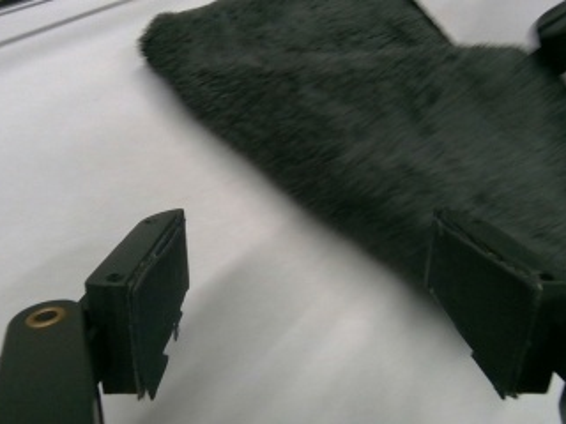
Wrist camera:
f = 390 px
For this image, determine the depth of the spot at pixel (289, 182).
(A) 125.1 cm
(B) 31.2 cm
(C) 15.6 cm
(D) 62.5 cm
(C)
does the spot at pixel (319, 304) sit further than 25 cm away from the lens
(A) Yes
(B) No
(B)
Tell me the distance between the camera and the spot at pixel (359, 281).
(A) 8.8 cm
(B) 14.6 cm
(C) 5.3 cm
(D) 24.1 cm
(B)
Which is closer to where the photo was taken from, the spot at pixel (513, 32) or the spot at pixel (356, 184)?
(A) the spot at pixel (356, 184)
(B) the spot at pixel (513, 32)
(A)
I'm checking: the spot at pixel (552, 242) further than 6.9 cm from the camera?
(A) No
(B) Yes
(B)
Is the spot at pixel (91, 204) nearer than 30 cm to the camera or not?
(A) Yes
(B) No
(A)
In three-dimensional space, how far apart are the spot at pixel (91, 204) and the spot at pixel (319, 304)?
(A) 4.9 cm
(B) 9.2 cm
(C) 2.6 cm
(B)
